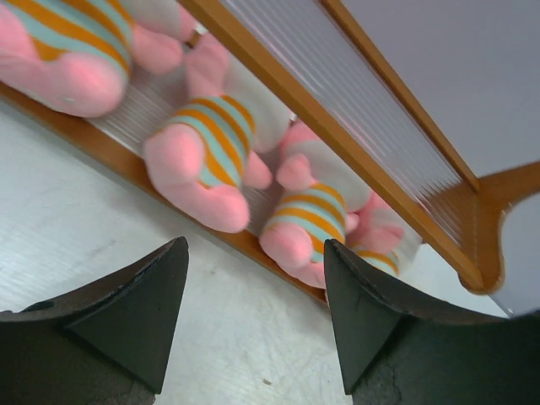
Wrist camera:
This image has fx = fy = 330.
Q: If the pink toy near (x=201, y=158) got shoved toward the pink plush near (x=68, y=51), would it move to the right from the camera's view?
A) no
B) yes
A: A
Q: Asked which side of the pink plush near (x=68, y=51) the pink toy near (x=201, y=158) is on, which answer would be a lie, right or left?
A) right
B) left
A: B
